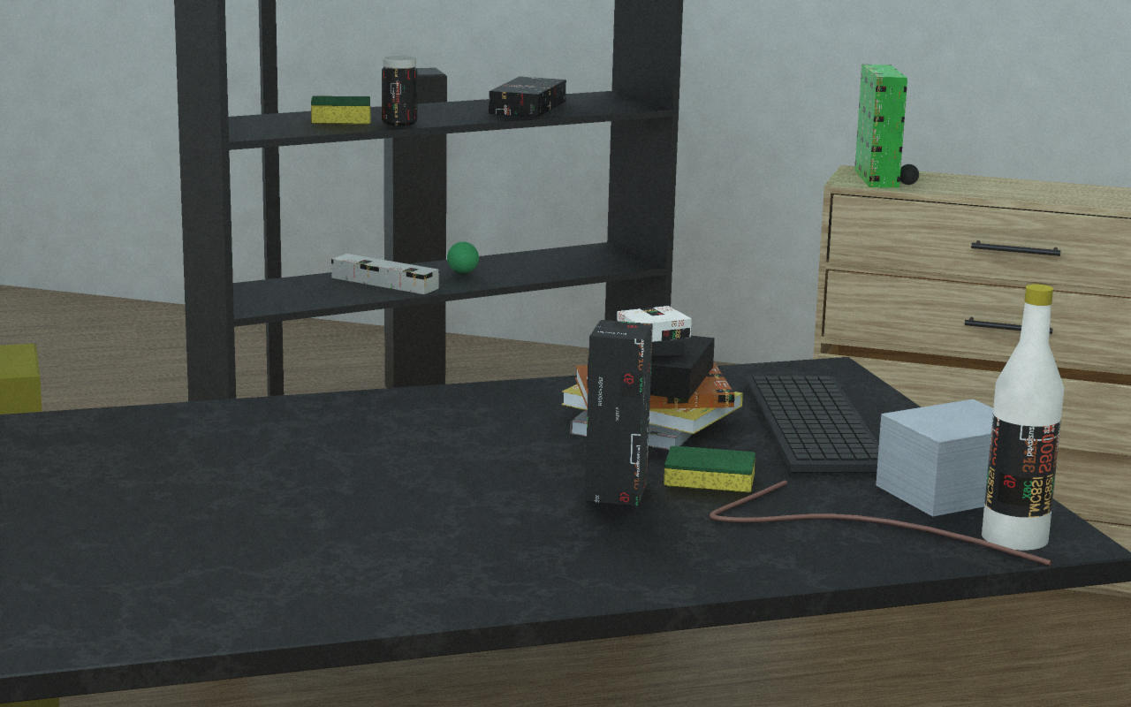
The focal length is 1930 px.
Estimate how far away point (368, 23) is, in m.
5.172
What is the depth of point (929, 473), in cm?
229.9
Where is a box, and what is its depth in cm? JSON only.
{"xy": [662, 321], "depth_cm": 254.9}
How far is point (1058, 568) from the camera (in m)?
2.173
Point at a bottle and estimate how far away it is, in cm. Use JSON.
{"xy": [1025, 435], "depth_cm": 217.4}
